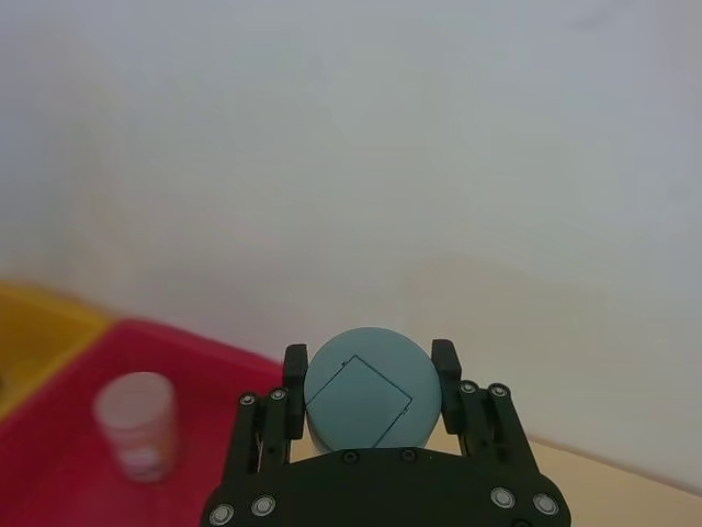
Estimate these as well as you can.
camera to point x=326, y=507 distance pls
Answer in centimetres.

9.6 cm

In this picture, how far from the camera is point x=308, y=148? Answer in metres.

0.265 m

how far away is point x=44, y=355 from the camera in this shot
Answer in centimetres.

42.7 cm

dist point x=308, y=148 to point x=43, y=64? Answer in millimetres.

198 mm

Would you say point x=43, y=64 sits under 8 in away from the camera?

no

